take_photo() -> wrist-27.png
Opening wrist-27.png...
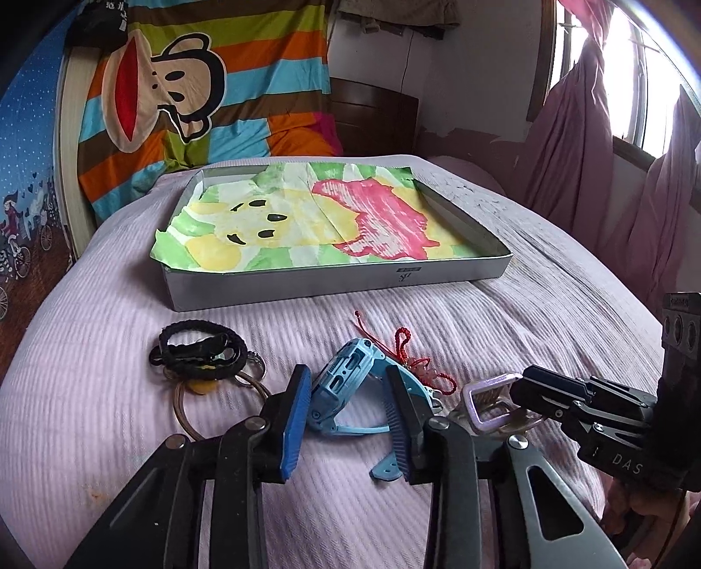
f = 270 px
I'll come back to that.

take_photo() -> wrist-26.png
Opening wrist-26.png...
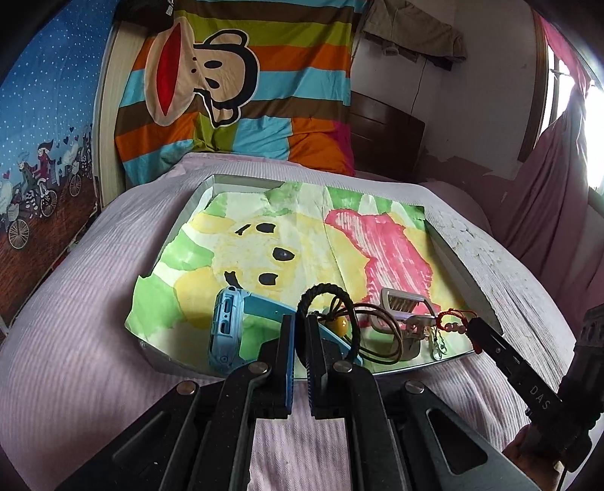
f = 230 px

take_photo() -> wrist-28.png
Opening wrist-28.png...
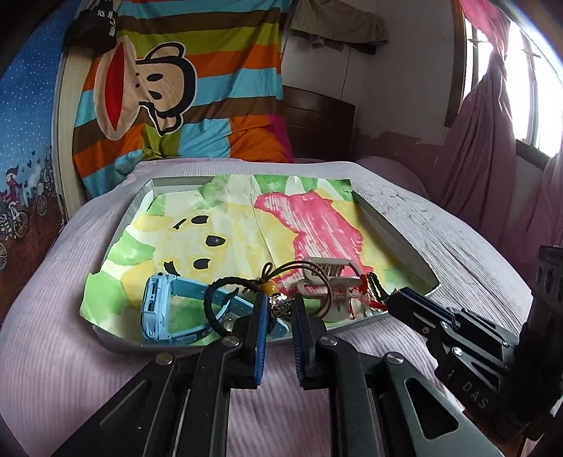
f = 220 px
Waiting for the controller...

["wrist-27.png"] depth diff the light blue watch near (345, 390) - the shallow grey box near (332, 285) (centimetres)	-7.5
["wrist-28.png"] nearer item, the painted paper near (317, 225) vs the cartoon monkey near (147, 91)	painted paper
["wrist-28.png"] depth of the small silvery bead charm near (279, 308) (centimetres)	12.7
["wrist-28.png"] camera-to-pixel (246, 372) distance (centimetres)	6.6
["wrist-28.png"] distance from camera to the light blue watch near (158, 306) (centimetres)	12.0
